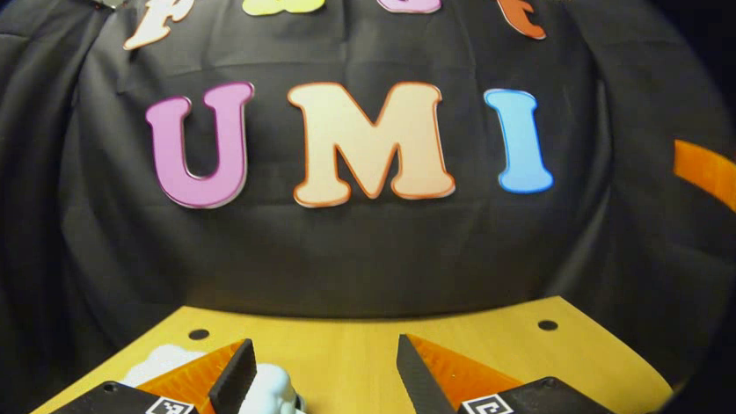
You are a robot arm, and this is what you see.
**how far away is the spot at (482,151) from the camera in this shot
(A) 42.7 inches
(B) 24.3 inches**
B

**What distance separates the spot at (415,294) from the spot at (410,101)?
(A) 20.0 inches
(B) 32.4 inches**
A

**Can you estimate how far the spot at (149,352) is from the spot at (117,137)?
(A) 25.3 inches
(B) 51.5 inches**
A

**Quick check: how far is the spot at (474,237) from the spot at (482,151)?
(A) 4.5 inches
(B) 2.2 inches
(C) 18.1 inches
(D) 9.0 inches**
D

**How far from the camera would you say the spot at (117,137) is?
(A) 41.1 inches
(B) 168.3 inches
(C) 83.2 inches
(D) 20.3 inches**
D

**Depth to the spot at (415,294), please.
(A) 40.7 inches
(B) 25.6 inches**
B

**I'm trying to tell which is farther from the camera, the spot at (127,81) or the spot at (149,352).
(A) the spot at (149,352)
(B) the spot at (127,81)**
B

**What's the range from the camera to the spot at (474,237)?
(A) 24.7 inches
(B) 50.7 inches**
A

